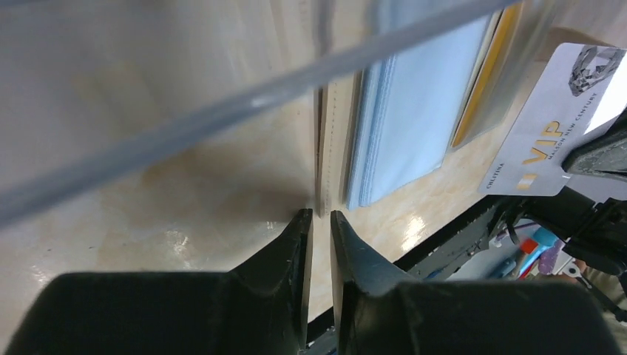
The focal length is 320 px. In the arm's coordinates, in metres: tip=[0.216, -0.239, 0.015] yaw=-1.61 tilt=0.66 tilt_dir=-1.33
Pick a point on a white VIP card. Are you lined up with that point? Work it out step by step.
White VIP card: pixel (575, 103)
Where the gripper would land if lowered straight down: (313, 213)
Gap right in the picture ≈ 0.123 m
Gap up in the picture ≈ 0.040 m
Picture right, in the arm's axes = (cos(yaw), sin(yaw)) = (cos(-1.61), sin(-1.61)) = (-0.039, -0.999)
Picture up, in the arm's axes = (-sin(yaw), cos(yaw)) = (0.999, -0.039)
Move = gap right * picture right + gap up * picture up = 0.123 * (-0.039, -0.999) + 0.040 * (0.999, -0.039) = (0.035, -0.124) m
Target = tip + move = (0.216, -0.239) + (0.035, -0.124) = (0.251, -0.363) m
Length of the move = sqrt(0.035^2 + (-0.124)^2) = 0.129 m
Lined up (within 0.02 m)? 0.129 >= 0.02, so no
